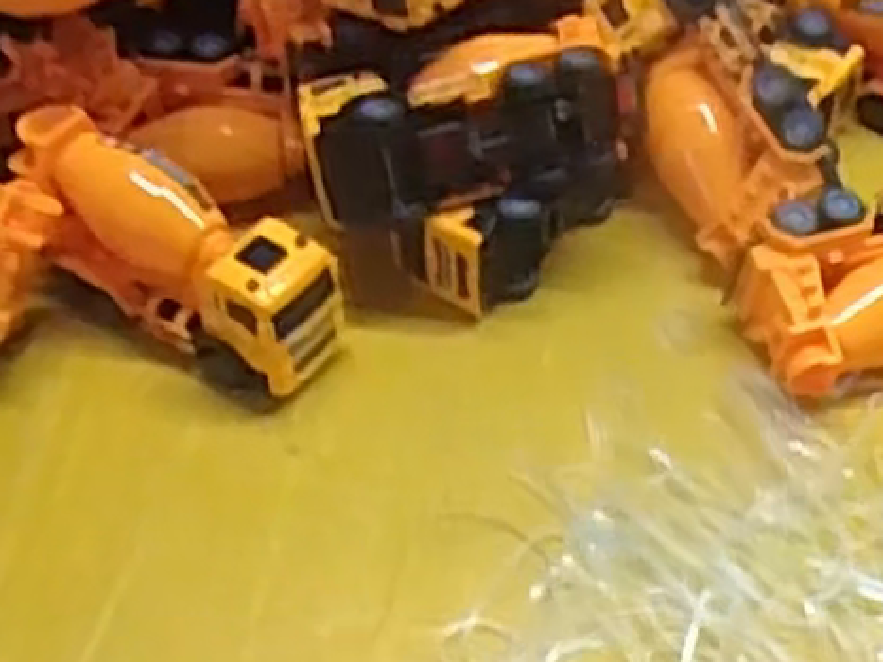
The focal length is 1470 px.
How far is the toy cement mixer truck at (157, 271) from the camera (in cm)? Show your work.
Edge pixels: (11, 163), (338, 340)
True size ~ 11.2 cm
Size in the image = sqrt((338 - 11)**2 + (340 - 163)**2) = 372 px
Depth = focal length * true size / size in the image = 1470 * 11.2 / 372 = 44.3 cm
